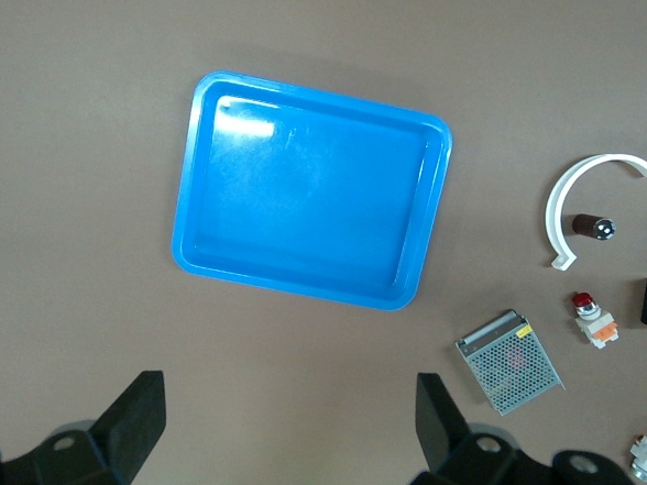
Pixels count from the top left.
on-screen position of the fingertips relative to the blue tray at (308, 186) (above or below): below
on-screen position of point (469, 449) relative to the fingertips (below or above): below
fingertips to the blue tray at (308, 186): 43.2 cm
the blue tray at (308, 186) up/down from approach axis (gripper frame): up: 9.1 cm
